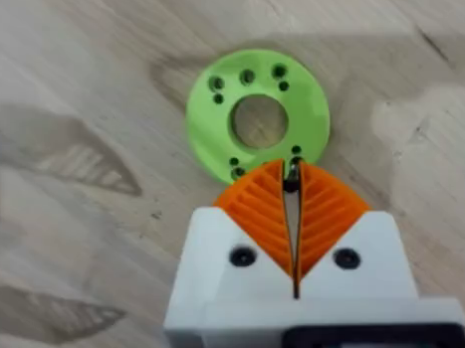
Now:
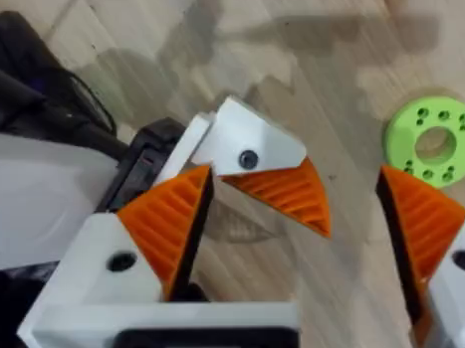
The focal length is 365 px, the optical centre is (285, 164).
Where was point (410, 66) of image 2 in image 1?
[184, 26]
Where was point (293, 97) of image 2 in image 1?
[47, 124]
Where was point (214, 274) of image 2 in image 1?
out of view
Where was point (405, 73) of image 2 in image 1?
[182, 38]
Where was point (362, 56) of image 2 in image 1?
[112, 34]
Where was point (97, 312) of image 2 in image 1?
on the gripper
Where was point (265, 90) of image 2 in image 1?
[5, 127]
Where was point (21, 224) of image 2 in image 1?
out of view
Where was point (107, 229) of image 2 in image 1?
on the gripper
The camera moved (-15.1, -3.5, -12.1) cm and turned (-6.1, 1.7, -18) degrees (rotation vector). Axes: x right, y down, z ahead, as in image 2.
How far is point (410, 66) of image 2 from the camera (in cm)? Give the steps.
Match in image 1: (184, 26)
Lens distortion: small
With the camera's turn undone = (184, 26) rotated by (6.1, -1.7, 18) degrees = (224, -49)
Disparity in x = 224 - 410 = -186 px
Pixels from centre = 224 - 285 = -61 px
Depth = (focal length * move right - pixels from centre * move ahead) / disparity = (365 * (-15.1) - (-61) * (-12.1)) / (-186) = (-5511.5 - 738.1) / (-186) = -6249.6 / (-186) = 33.6 cm
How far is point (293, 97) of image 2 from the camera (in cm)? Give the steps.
Match in image 1: (47, 124)
Lens distortion: small
With the camera's turn undone = (47, 124) rotated by (6.1, -1.7, 18) degrees = (56, 6)
Disparity in x = 56 - 293 = -237 px
Pixels from centre = 56 - 285 = -229 px
Depth = (focal length * move right - pixels from centre * move ahead) / disparity = (365 * (-15.1) - (-229) * (-12.1)) / (-237) = (-5511.5 - 2770.9) / (-237) = -8282.4 / (-237) = 34.9 cm
